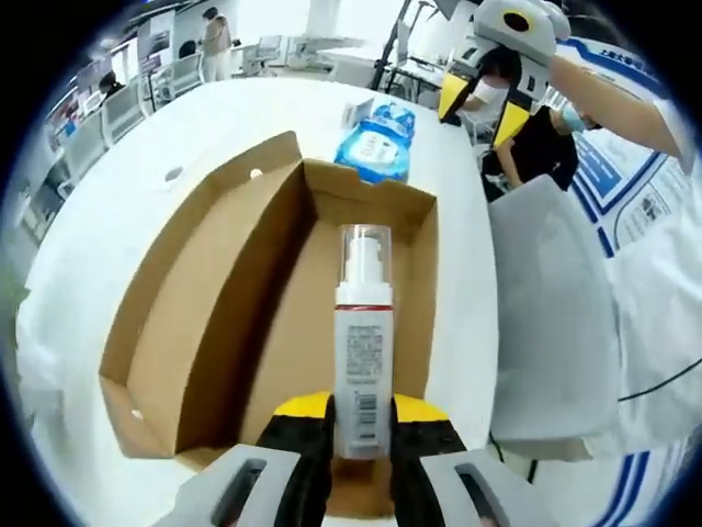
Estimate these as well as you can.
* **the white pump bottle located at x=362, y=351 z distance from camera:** 99 millimetres
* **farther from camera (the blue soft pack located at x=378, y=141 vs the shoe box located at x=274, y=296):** the blue soft pack
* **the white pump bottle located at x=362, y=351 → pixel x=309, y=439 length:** 45 millimetres
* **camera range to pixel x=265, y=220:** 186 millimetres
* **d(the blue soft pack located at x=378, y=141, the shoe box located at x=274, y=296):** 324 millimetres
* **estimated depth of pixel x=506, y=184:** 854 millimetres
